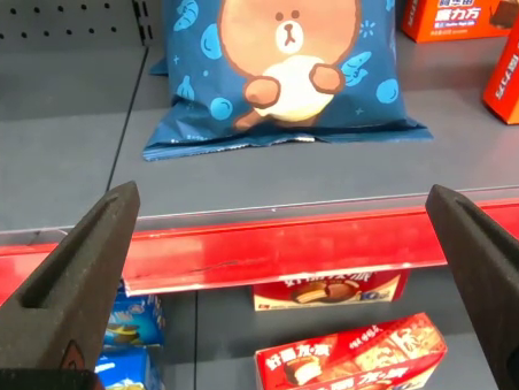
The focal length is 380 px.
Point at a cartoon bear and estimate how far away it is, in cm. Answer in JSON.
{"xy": [287, 38], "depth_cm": 25.7}
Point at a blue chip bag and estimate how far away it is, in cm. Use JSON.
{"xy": [281, 63], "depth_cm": 26.1}
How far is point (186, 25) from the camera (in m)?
0.255
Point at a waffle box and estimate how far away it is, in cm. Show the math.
Position in the image: (350, 367)
Endpoints: (260, 389), (445, 345)
Apparent size = sqrt((445 - 260)^2 + (389 - 345)^2) = 190 px
True size ≈ 25.6 cm
Distance = focal length * true size / apparent size = 380 * 25.6 / 190 = 51.2 cm
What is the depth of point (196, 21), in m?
0.251
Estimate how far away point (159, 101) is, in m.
0.346
